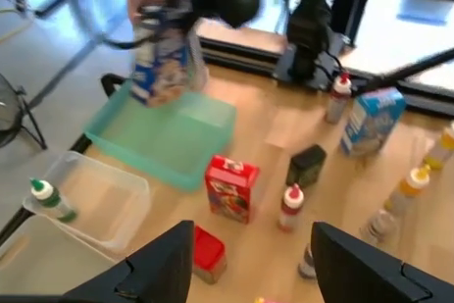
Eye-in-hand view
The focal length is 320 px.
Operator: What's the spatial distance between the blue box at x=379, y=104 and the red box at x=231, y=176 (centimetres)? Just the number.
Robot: 27.8
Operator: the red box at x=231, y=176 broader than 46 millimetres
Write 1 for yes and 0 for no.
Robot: 1
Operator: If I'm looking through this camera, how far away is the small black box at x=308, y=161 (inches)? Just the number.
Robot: 20.5
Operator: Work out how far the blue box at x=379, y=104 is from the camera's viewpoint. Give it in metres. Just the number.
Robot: 0.519
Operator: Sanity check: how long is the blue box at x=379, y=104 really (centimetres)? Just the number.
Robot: 13.5
